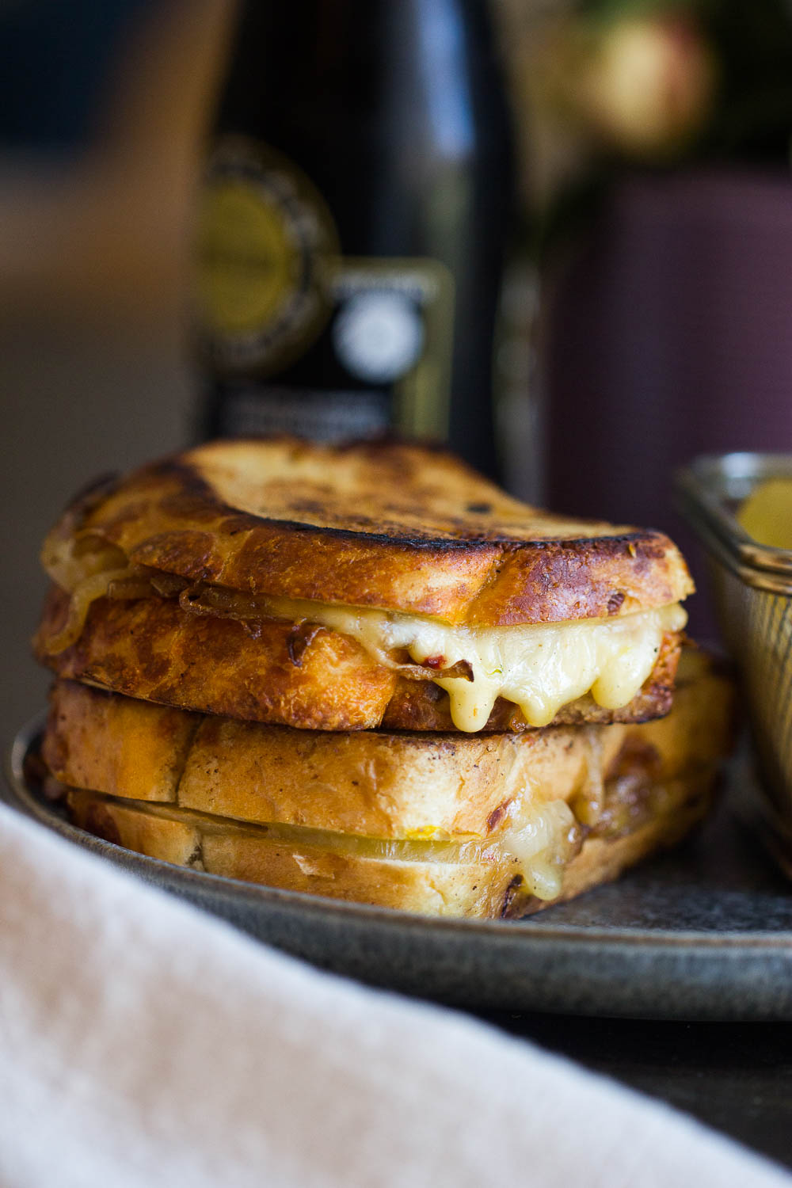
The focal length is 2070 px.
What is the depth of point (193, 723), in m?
0.343
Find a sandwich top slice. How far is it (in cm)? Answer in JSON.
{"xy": [360, 591], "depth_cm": 32.4}
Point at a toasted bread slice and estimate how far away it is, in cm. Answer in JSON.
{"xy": [366, 763], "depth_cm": 32.7}
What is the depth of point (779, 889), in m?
0.369
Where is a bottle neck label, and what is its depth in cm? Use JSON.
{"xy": [314, 308], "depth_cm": 57.8}
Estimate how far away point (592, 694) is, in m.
0.342
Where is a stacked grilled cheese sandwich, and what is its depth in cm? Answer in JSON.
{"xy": [373, 681], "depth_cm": 32.6}
